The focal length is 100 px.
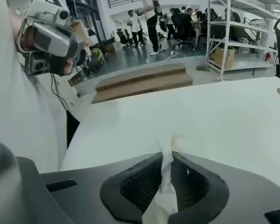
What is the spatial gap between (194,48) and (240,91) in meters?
2.953

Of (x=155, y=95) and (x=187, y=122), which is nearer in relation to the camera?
(x=187, y=122)

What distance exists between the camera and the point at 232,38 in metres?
1.256

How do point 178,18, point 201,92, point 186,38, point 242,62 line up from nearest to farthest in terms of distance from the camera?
point 201,92, point 242,62, point 178,18, point 186,38

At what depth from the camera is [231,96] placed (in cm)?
14.9

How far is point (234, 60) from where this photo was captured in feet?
4.563

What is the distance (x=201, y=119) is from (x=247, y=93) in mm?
154

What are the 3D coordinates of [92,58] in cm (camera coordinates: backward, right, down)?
(-245.1, -131.9, -137.7)

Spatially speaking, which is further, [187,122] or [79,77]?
[79,77]

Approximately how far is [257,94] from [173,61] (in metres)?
2.108

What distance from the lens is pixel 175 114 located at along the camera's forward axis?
0.476 ft

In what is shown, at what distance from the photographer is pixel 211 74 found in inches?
62.86

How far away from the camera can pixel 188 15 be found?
185.7cm

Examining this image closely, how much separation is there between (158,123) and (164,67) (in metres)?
1.935

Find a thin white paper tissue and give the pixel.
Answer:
[165, 174]

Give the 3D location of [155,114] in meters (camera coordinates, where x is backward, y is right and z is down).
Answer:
(-0.157, 0.025, 0.005)

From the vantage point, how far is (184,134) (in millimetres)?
128

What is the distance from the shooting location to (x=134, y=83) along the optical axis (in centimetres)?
183.0
